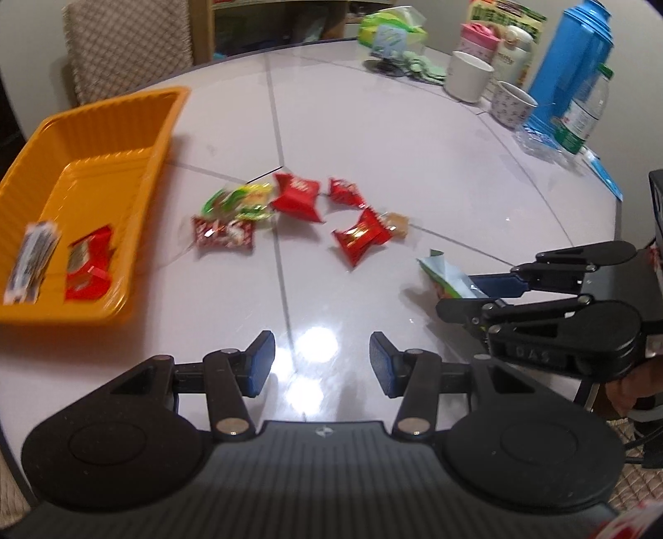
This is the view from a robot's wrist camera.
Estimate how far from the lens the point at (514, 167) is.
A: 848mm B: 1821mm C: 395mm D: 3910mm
C
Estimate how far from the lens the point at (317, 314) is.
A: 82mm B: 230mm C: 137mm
B
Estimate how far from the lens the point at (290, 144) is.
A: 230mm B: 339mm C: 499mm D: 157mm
B
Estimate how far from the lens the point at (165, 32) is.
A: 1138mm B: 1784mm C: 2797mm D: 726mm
D
